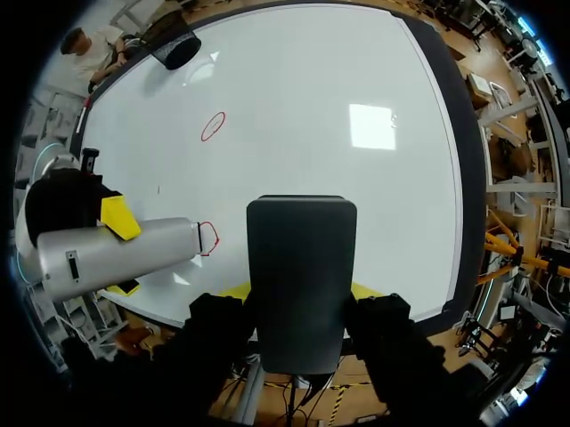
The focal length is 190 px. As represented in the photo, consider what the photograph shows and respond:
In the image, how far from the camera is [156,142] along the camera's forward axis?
22.2 cm

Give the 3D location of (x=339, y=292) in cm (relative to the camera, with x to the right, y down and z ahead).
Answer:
(2.2, 3.9, 8.5)

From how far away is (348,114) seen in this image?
0.664 ft

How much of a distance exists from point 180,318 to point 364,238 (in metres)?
0.326

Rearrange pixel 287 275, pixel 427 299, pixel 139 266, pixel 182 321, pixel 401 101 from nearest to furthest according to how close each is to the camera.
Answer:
1. pixel 287 275
2. pixel 139 266
3. pixel 401 101
4. pixel 427 299
5. pixel 182 321

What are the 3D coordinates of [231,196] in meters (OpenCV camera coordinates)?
(-0.080, -0.022, 0.221)

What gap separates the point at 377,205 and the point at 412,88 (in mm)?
192

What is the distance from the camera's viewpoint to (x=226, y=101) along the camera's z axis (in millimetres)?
211

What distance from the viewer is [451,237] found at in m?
0.205

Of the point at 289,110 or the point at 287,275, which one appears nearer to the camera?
the point at 287,275

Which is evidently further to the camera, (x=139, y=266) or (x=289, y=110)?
(x=289, y=110)

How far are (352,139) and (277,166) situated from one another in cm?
9.6

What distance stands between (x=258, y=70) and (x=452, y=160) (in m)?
0.308

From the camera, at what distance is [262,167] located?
21.5cm

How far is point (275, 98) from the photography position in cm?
20.7

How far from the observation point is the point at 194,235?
0.656 ft

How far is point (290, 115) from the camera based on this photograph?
207 mm
